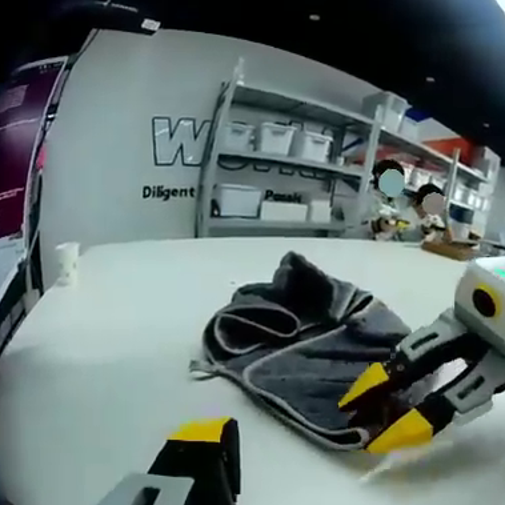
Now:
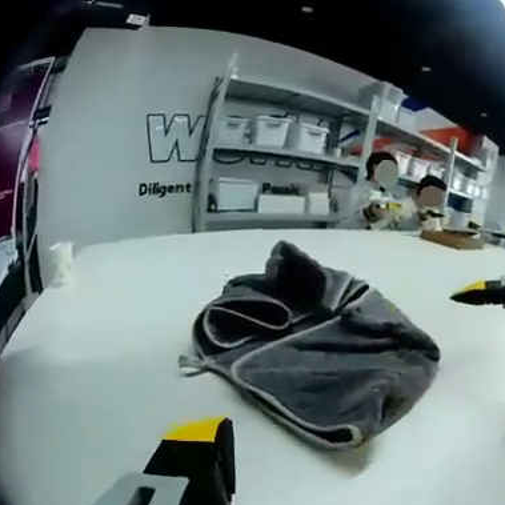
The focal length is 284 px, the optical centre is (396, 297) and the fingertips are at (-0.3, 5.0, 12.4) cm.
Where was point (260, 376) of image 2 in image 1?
[272, 382]
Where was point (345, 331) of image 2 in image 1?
[351, 340]
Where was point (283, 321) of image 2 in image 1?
[291, 329]
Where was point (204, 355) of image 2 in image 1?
[214, 360]
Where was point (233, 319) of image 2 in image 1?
[243, 326]
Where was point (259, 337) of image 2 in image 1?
[268, 344]
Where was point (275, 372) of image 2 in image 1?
[285, 378]
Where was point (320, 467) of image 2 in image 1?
[327, 467]
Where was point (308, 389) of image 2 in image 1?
[317, 395]
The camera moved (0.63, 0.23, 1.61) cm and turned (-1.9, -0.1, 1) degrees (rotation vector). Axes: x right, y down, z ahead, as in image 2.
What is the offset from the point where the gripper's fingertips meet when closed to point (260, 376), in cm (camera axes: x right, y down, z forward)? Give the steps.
In image 1: (272, 382)
Lens distortion: too large to triangulate
Depth ≈ 22.9 cm
Right of the camera ≈ -12.3 cm
Down from the camera ≈ 7.1 cm
Offset = (right, down, depth) − fingertips = (-12.3, 7.1, 22.9) − (-0.3, 5.0, 12.4) = (-12.0, 2.1, 10.5) cm
Between the fingers? no
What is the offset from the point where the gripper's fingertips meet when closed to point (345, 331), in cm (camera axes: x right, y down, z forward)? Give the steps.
In image 1: (351, 340)
Lens distortion: small
Corrected for the turn = (351, 340) rotated by (1.9, 0.1, -1) degrees = (352, 331)
Disparity in x = 352 − 345 = 7 px, too small to triangulate
Depth ≈ 34.6 cm
Right of the camera = (x − centre x) × depth / focal length = (345 − 396) × 34.6 / 284 = -6.2 cm
Down from the camera = (y − centre y) × depth / focal length = (331 − 297) × 34.6 / 284 = 4.1 cm
Offset = (right, down, depth) − fingertips = (-6.2, 4.1, 34.6) − (-0.3, 5.0, 12.4) = (-5.9, -0.9, 22.2) cm
Between the fingers? no
